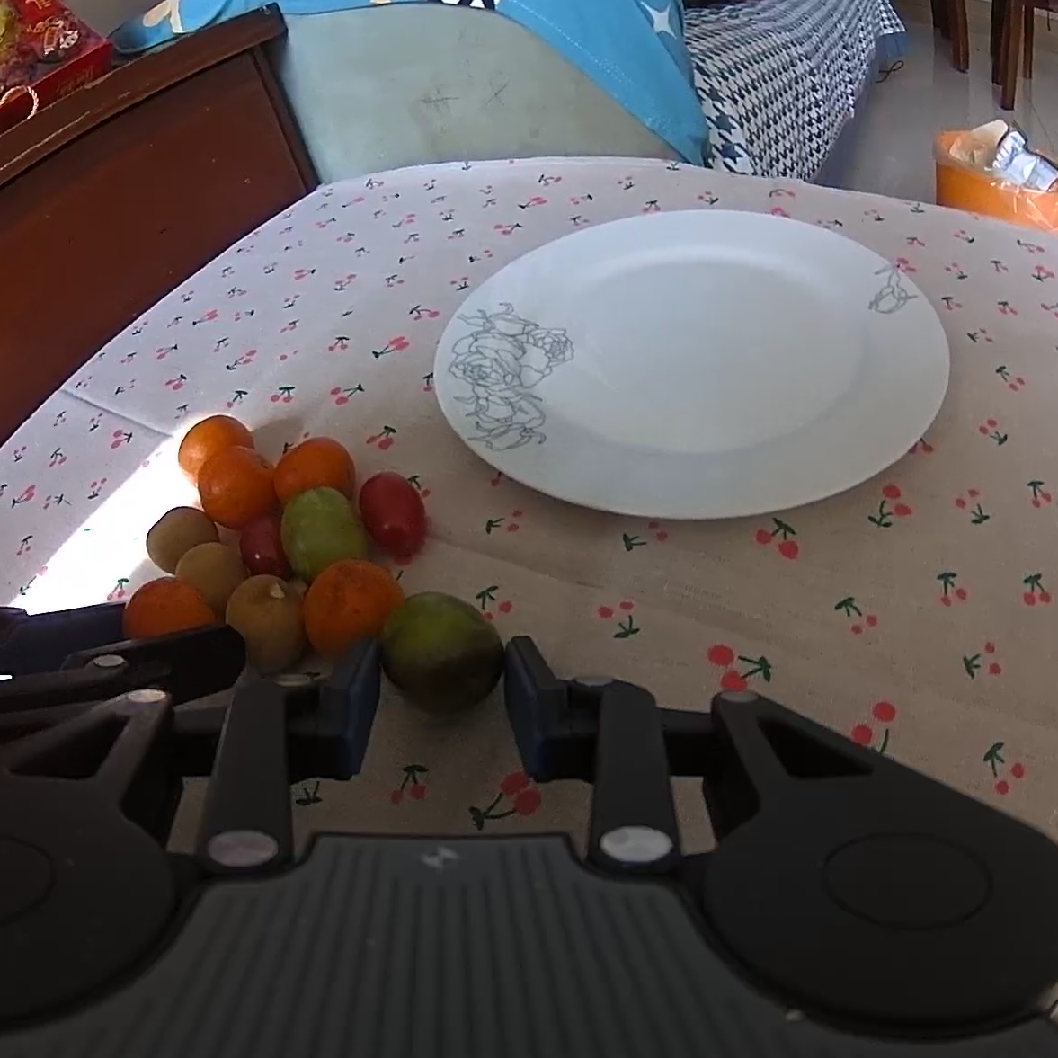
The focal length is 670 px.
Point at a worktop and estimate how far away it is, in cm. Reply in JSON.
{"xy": [897, 609], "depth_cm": 15.1}
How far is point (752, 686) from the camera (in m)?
0.152
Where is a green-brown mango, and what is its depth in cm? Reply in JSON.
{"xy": [443, 651], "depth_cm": 15.2}
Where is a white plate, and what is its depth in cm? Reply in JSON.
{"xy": [693, 360], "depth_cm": 24.0}
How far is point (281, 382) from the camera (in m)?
0.312
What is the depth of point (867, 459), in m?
0.170
